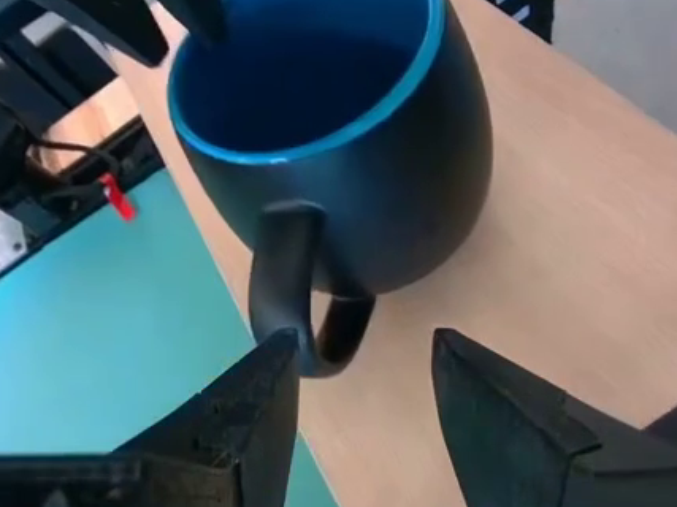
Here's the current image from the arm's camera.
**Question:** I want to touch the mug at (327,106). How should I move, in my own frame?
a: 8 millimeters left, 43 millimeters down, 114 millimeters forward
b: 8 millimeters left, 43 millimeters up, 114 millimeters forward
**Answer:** b: 8 millimeters left, 43 millimeters up, 114 millimeters forward

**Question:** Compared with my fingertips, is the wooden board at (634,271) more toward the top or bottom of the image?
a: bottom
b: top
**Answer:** b: top

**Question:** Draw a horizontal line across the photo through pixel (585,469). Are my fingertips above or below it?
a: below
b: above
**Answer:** b: above

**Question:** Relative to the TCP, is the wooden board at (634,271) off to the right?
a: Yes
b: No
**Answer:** a: Yes

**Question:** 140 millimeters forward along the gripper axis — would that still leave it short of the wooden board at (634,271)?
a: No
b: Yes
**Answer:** a: No

